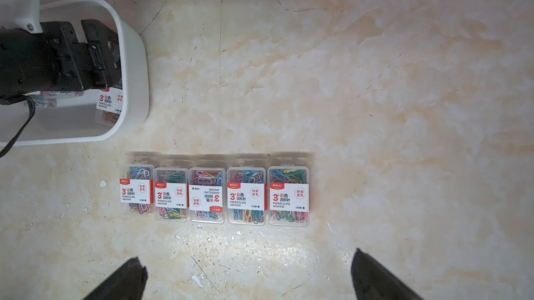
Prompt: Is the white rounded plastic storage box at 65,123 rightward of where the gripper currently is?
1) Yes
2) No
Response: 2

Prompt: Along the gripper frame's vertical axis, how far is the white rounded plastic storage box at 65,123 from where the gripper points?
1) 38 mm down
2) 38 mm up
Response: 1

